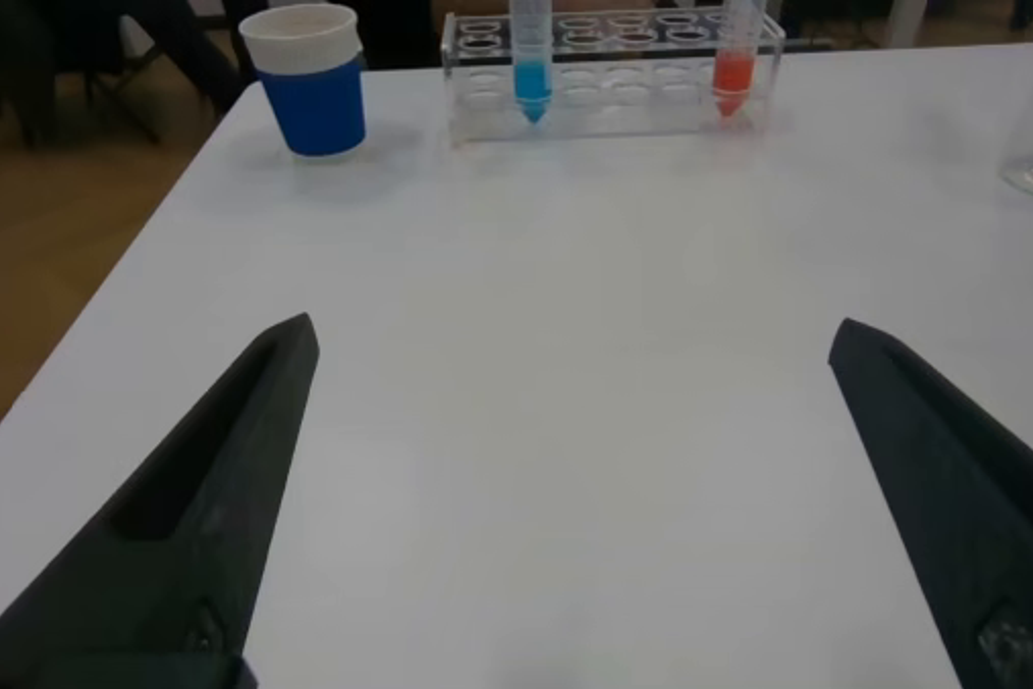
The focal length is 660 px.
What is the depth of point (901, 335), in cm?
32.7
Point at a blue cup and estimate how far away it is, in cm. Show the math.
Location: (300, 37)
Opposite edges: (263, 87), (360, 72)
Span in pixels = √((360 − 263)² + (87 − 72)²) = 98 px
True span ≈ 6.5 cm
Distance from the camera = focal length × true span ÷ span in pixels = 660 × 6.5 ÷ 98 = 43.8 cm
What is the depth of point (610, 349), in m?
0.324
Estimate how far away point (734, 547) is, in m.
0.244
